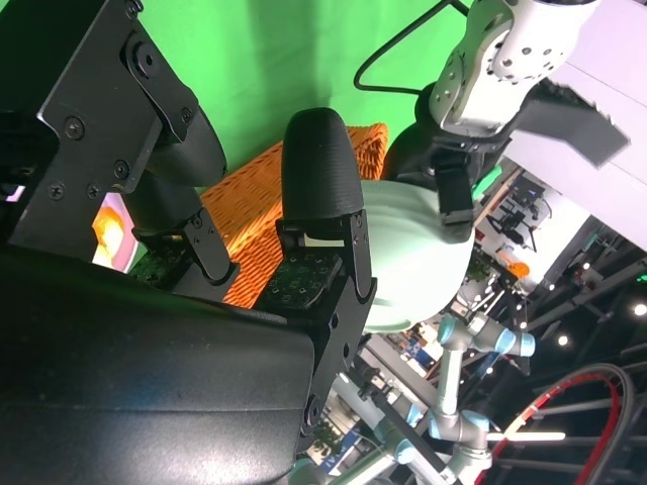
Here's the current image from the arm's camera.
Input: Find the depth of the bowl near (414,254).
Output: About 0.36 m
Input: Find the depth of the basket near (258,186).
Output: About 0.39 m
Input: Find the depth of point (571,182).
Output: About 2.75 m
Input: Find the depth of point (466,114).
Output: About 0.31 m
